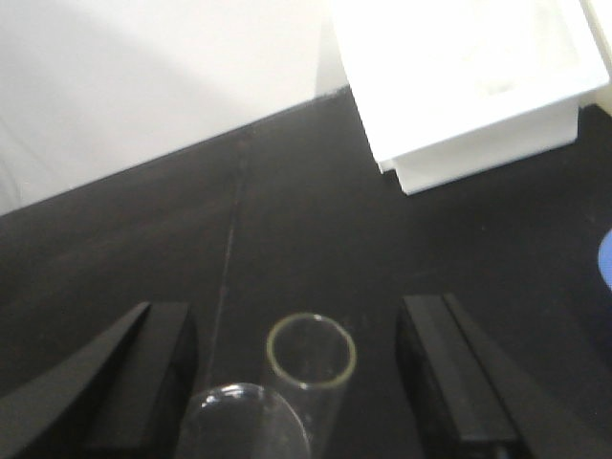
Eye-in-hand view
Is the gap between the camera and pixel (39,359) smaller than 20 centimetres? No
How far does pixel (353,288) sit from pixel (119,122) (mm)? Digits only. 435
